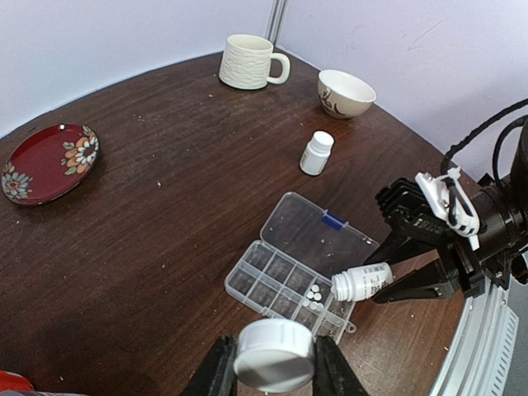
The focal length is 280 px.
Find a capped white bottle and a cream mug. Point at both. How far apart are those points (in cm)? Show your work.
Capped white bottle: pixel (316, 153), depth ≈ 36.6 cm
Cream mug: pixel (249, 61), depth ≈ 45.9 cm
Offset across the image ≈ 21.8 cm
Depth offset = 45.9 - 36.6 = 9.3 cm
Distance = √(offset across the image² + depth offset²) = √(21.8² + 9.3²) = 23.7 cm
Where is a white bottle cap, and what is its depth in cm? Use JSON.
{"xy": [275, 355], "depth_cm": 7.9}
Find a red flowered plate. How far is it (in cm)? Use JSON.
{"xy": [48, 162], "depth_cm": 30.2}
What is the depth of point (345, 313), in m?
0.27
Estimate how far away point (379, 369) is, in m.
0.24
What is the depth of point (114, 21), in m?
0.38
